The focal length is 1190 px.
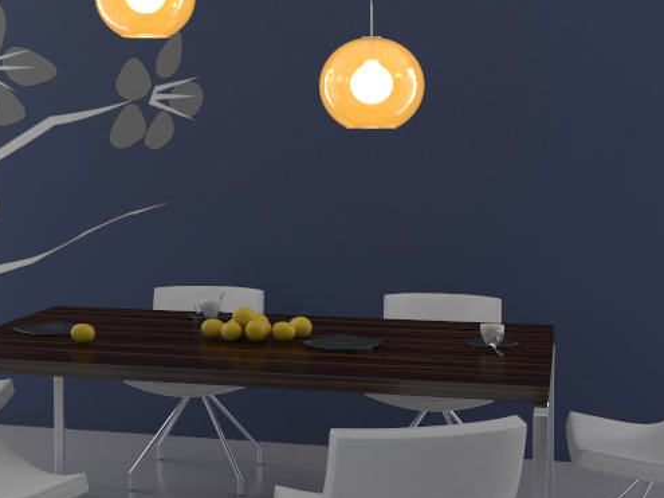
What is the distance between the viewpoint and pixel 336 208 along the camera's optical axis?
224 inches

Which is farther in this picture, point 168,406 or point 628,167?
point 168,406

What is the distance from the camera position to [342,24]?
18.3 feet

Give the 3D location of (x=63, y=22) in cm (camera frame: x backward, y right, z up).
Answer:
(-586, -135, 114)

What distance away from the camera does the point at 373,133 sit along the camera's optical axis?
18.4 ft

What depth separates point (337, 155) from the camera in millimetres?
5654

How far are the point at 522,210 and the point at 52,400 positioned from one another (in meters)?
2.55

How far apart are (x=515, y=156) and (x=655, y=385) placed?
120cm

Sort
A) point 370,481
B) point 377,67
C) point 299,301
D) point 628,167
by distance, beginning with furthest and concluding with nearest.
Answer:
point 299,301 → point 628,167 → point 377,67 → point 370,481

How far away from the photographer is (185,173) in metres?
5.81

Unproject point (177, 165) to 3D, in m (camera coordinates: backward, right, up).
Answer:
(-5.82, -0.76, 0.41)

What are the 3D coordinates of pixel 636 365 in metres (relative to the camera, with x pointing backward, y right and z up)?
(-5.48, 1.37, -0.52)

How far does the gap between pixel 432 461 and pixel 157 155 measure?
3.30 metres

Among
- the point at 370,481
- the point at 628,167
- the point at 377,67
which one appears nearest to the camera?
the point at 370,481

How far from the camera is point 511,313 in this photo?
5.56 meters

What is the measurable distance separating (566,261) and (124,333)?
218 centimetres

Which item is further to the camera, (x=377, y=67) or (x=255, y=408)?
(x=255, y=408)

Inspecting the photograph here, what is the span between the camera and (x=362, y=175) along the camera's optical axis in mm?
5639

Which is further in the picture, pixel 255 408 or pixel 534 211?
pixel 255 408

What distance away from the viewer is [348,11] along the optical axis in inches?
220

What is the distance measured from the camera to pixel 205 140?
18.9ft

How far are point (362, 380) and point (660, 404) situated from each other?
2.36m

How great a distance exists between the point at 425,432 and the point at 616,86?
9.67ft
